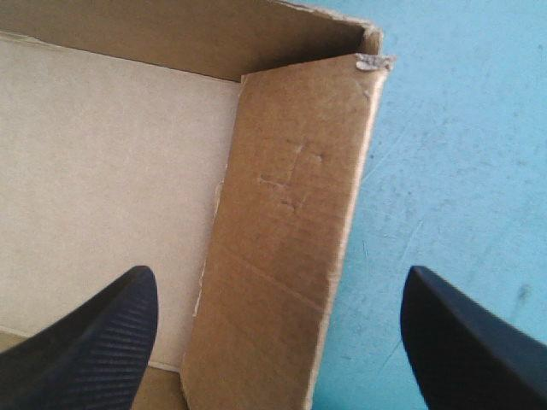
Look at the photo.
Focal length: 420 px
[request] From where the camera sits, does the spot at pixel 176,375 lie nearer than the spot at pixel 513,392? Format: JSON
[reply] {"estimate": false}
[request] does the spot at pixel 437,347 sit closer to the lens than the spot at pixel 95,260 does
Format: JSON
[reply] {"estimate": true}
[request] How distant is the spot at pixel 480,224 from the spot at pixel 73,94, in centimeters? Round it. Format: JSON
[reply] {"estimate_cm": 26}
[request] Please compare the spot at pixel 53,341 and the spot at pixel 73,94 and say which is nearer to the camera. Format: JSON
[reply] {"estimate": "spot at pixel 53,341"}
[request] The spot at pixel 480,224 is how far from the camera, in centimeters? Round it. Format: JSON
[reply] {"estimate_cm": 25}
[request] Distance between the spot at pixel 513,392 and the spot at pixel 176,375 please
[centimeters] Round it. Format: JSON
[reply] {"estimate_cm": 22}
